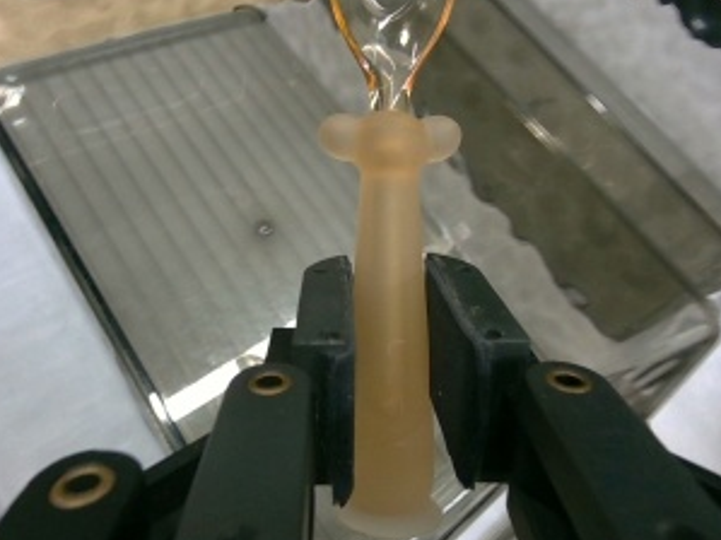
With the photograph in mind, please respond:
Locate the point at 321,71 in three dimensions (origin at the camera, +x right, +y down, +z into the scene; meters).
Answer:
(-0.020, -0.103, 0.269)

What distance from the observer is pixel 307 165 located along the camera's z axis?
244mm

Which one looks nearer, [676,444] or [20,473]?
[20,473]

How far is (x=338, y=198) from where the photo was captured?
9.43 inches

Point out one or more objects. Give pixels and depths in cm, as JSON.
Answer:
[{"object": "small spoon", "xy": [389, 288], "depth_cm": 8.8}]

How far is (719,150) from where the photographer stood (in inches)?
12.05

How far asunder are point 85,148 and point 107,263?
0.187 ft

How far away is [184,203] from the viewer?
0.218 m

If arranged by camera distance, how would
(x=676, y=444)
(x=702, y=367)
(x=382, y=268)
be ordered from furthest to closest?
1. (x=702, y=367)
2. (x=676, y=444)
3. (x=382, y=268)

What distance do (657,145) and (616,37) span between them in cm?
7.4

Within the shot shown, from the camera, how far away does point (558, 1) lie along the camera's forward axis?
1.147 feet

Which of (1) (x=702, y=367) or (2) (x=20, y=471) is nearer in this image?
(2) (x=20, y=471)

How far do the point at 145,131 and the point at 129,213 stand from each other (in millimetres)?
44

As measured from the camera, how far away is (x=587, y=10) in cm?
33.8

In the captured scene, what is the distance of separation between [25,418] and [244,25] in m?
0.216

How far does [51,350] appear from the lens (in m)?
0.178

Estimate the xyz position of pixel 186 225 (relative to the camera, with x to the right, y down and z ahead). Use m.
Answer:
(-0.072, -0.018, 0.213)

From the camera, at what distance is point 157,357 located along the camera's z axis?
0.186 meters
